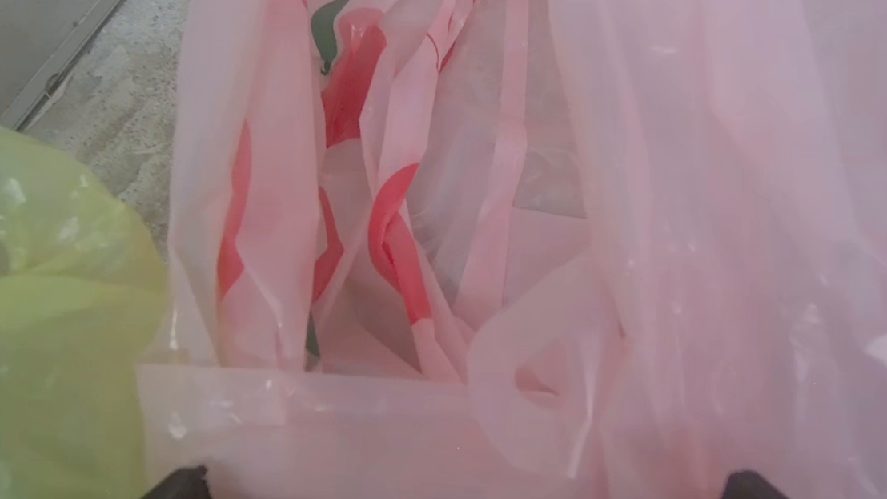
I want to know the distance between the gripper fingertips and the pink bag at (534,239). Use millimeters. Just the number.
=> 83
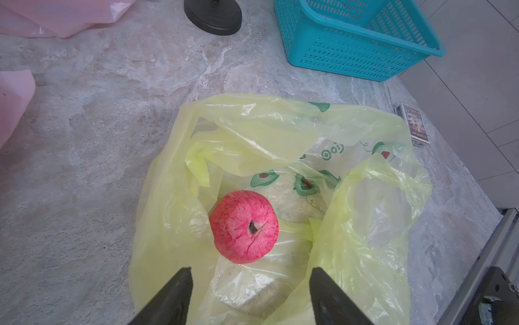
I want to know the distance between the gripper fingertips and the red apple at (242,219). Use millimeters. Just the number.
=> 77
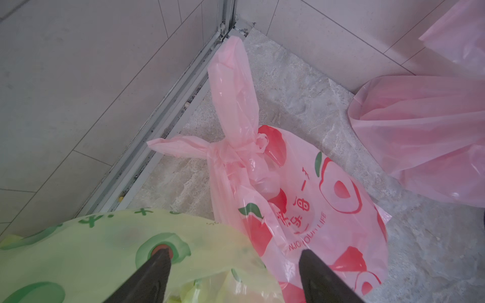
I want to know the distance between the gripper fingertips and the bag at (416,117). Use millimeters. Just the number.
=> 304
